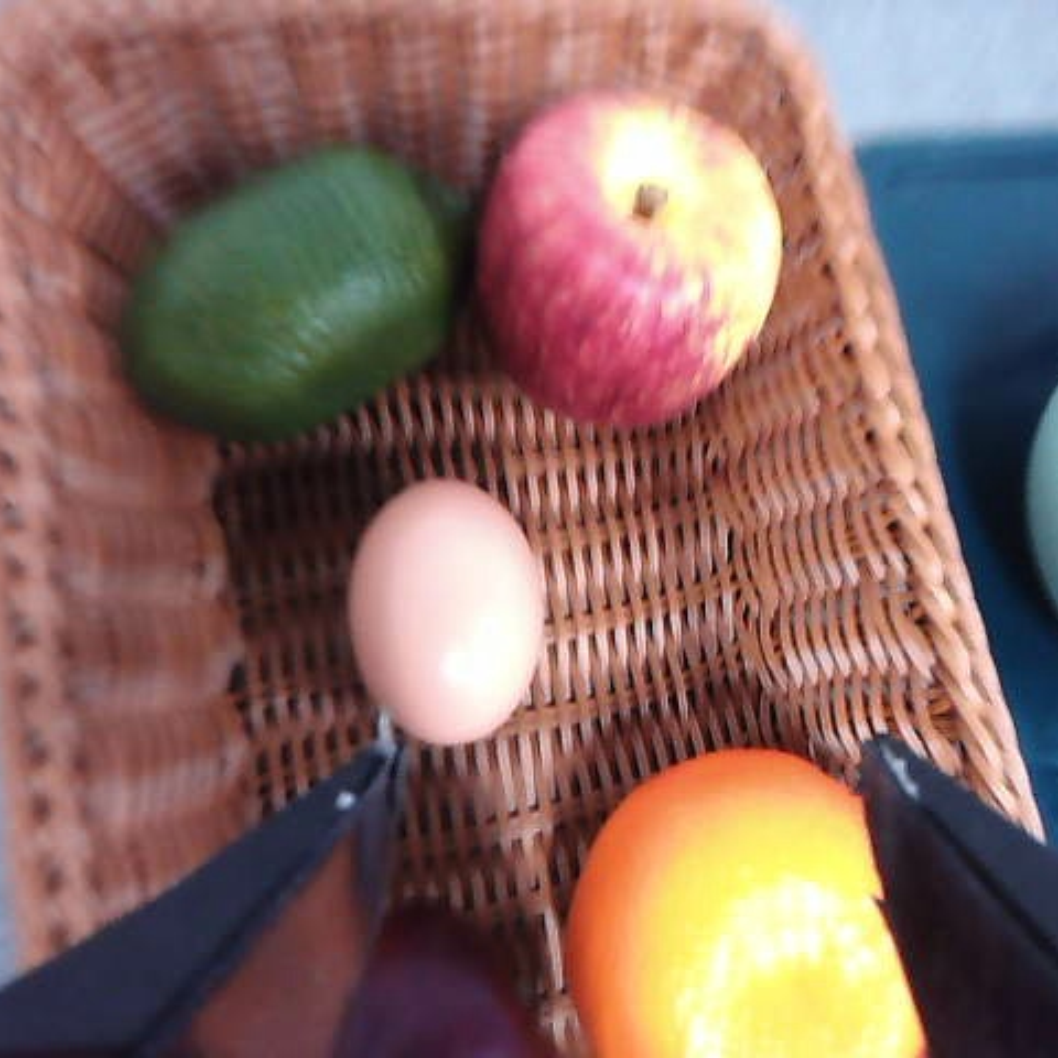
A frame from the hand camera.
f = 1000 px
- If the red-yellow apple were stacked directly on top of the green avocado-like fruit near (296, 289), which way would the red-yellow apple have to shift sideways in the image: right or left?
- Left.
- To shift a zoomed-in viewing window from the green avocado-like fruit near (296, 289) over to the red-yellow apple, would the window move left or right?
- Right.
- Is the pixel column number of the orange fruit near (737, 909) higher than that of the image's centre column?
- Yes.
